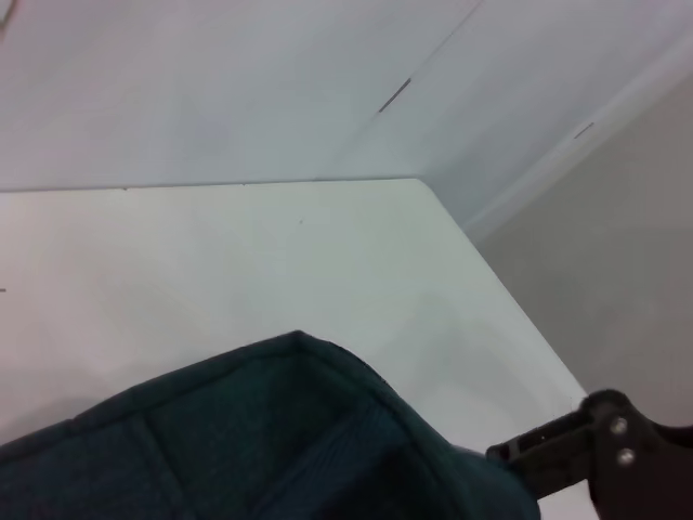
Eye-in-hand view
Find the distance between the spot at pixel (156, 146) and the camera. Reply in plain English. The spot at pixel (156, 146) is at a depth of 465 mm.
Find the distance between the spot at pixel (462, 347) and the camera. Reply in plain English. The spot at pixel (462, 347) is at a depth of 691 mm.
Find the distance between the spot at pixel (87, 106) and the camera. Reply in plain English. The spot at pixel (87, 106) is at a depth of 388 mm.
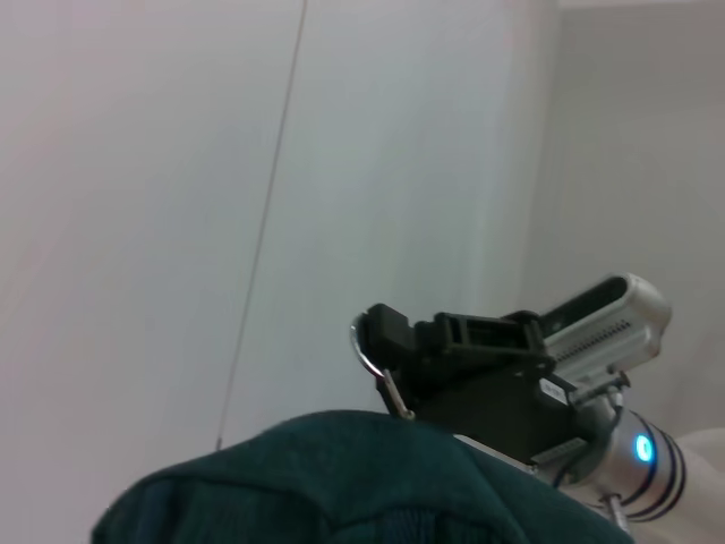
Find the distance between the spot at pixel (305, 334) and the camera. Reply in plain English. The spot at pixel (305, 334) is at a depth of 752 mm.
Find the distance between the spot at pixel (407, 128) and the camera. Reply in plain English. The spot at pixel (407, 128) is at a depth of 907 mm.
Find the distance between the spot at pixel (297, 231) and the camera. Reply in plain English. The spot at pixel (297, 231) is at a depth of 709 mm.
